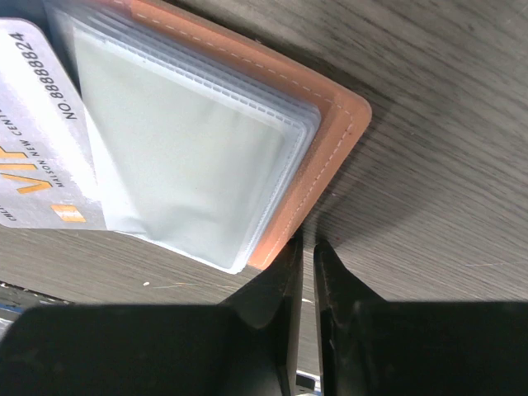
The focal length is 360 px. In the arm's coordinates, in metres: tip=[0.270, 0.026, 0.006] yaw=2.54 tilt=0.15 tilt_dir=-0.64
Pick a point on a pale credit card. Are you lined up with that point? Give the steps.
Pale credit card: at (32, 185)
Spot straight below the gripper: (306, 243)
Error right in the image ≈ -0.085 m
Error up in the image ≈ 0.043 m
Image right, in the arm's axes = (cos(yaw), sin(yaw)) = (cos(2.54), sin(2.54)) = (-0.824, 0.566)
Image up, in the arm's axes = (-sin(yaw), cos(yaw)) = (-0.566, -0.824)
Move = error right × image right + error up × image up = -0.085 × (-0.824, 0.566) + 0.043 × (-0.566, -0.824) = (0.046, -0.084) m
New position = tip + move = (0.270, 0.026) + (0.046, -0.084) = (0.316, -0.058) m
Distance to move = √(0.046² + (-0.084)²) = 0.096 m
Lined up (within 0.02 m)? 0.096 ≥ 0.02, so no
